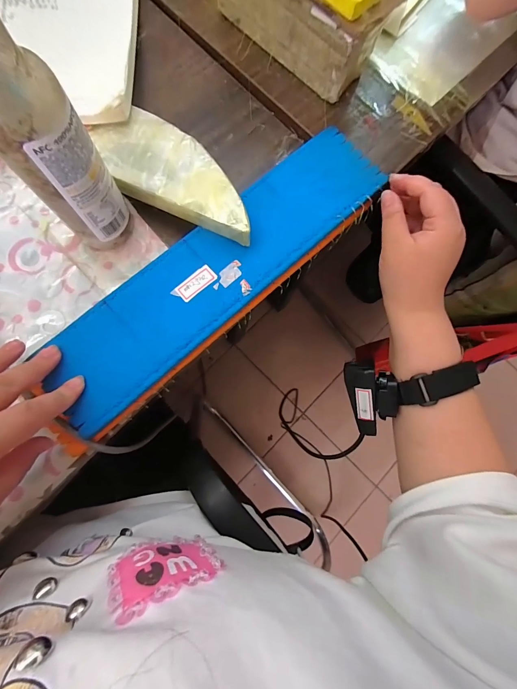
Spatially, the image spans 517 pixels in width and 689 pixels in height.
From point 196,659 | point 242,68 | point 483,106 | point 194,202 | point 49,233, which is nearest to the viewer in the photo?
point 196,659

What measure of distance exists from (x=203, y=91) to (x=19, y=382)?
32.6cm

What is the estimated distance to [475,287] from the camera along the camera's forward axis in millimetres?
504

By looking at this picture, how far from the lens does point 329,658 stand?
0.13m

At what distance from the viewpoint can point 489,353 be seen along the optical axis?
1.695ft

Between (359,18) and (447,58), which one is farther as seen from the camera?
(447,58)

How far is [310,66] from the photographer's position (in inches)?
11.67

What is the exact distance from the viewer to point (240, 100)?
0.32m

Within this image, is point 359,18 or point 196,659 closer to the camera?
point 196,659

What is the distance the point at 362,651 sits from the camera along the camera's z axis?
0.13 m

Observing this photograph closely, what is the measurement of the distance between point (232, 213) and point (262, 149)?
0.383 feet

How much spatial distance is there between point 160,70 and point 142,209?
15.7 centimetres

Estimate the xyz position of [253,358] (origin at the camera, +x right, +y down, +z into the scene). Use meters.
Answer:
(-0.019, 0.055, 1.218)

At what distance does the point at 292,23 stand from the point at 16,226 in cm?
31.6

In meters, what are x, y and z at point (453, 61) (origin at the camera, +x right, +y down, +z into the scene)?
(0.216, -0.312, 0.336)

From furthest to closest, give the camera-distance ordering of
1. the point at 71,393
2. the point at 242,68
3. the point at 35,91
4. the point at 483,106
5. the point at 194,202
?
the point at 483,106
the point at 242,68
the point at 194,202
the point at 71,393
the point at 35,91

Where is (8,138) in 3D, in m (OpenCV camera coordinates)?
(-0.130, -0.107, 0.158)

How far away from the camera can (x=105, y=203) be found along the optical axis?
0.23m

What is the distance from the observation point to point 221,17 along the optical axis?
0.33 m

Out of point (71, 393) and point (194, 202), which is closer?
point (71, 393)

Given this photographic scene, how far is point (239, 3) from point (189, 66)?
7.4 cm

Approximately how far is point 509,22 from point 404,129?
198mm

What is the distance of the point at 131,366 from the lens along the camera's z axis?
242 millimetres
